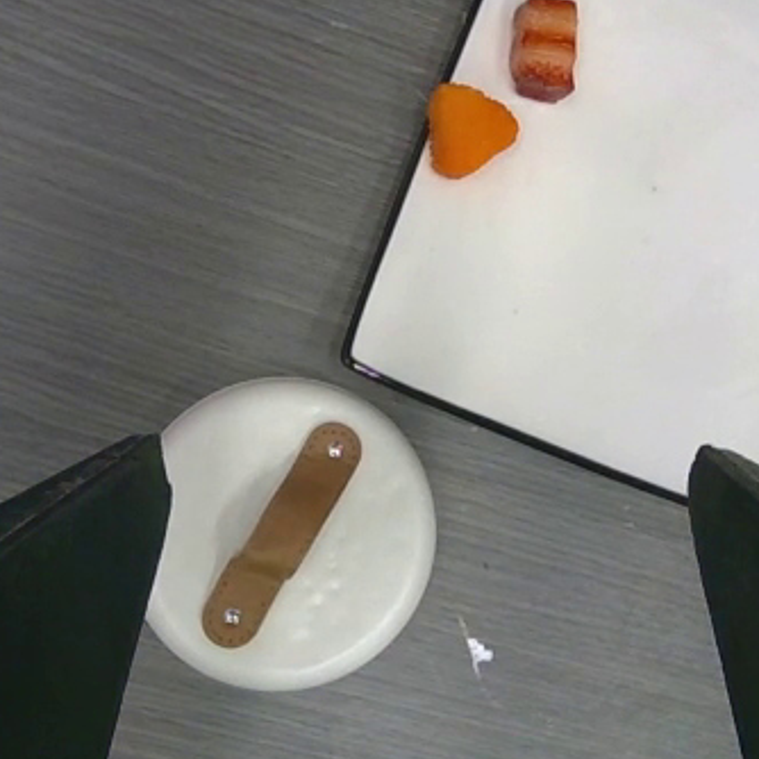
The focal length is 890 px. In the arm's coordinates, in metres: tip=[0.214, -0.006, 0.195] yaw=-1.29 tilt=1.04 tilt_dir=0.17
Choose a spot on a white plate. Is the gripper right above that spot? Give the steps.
White plate: at (694, 253)
Where the gripper would land: (347, 474)
Gap right in the picture ~ 0.136 m
Gap up in the picture ~ 0.089 m
Picture right, in the arm's axes = (cos(yaw), sin(yaw)) = (cos(-1.29), sin(-1.29)) = (0.277, -0.961)
Picture up, in the arm's axes = (-sin(yaw), cos(yaw)) = (0.961, 0.277)
Move = gap right * picture right + gap up * picture up = 0.136 * (0.277, -0.961) + 0.089 * (0.961, 0.277) = (0.123, -0.106) m
Goal = tip + move = (0.214, -0.006) + (0.123, -0.106) = (0.337, -0.112) m
Distance to move = sqrt(0.123**2 + (-0.106)**2) = 0.162 m
Lined up (within 0.02 m)? 0.162 >= 0.02, so no
